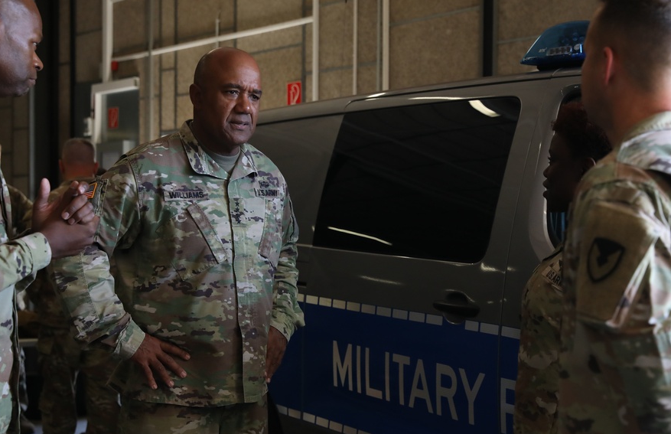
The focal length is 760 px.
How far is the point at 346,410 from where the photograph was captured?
248 cm

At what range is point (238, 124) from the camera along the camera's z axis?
7.22ft

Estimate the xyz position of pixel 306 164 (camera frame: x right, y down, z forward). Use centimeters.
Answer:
(-11, -19, 285)

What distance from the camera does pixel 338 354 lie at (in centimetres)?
252

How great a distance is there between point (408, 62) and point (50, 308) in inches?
118

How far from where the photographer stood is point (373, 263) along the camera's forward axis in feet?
8.04

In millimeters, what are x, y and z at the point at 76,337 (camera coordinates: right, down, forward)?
(-686, 318, 2022)

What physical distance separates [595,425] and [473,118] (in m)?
1.38

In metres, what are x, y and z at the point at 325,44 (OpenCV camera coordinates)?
(-0.08, -1.39, 6.11)

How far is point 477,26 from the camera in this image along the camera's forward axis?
5128 mm

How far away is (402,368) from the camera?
2.28 m

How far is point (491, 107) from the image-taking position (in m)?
2.32

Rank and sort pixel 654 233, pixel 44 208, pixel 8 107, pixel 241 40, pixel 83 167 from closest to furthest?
pixel 654 233, pixel 44 208, pixel 83 167, pixel 241 40, pixel 8 107

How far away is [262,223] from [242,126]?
0.29m

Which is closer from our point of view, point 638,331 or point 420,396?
point 638,331

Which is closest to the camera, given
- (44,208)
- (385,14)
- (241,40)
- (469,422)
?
(44,208)

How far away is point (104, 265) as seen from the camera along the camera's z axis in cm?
206

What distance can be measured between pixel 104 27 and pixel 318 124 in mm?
6329

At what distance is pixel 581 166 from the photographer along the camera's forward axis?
1.82 m

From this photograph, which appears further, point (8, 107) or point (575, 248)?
point (8, 107)

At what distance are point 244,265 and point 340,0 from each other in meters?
4.21

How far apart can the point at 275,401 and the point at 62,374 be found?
1.75 meters

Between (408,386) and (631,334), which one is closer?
(631,334)
